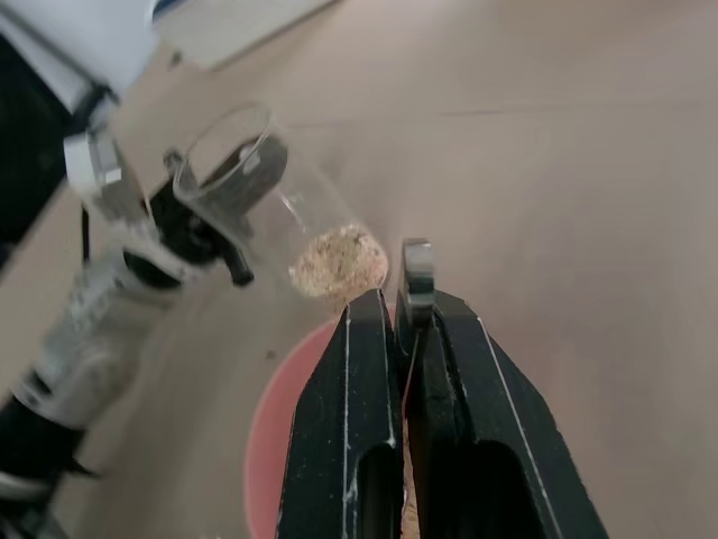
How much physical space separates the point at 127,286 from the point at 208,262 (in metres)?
0.054

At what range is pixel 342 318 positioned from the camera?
80mm

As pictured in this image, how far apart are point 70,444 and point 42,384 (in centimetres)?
5.0

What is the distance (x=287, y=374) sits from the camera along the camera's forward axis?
0.240 metres

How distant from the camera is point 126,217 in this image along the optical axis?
0.250m

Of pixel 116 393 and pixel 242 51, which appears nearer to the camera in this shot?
pixel 116 393

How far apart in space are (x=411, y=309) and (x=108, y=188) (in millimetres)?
220

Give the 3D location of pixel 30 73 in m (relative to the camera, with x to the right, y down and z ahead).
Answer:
(-0.701, -0.426, 0.948)

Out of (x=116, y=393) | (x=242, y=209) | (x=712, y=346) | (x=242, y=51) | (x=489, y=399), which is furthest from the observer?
(x=242, y=51)

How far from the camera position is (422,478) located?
0.213 feet

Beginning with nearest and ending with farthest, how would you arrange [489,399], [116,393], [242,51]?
[489,399] → [116,393] → [242,51]

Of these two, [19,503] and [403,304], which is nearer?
[403,304]

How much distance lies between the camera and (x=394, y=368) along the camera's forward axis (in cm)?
6.9

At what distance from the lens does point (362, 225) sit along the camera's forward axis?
30.2 cm

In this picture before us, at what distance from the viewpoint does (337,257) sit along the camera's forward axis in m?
0.298

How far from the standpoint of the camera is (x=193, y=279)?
30.2cm

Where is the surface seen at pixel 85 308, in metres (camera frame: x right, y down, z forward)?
(-0.177, 0.026, 0.289)

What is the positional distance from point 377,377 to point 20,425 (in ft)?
1.083

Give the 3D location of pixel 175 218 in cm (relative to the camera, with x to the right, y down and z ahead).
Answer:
(-10.8, -3.1, 26.7)

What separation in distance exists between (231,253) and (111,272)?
81 mm

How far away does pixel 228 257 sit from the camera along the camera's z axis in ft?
0.927

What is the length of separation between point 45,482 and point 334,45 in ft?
1.466
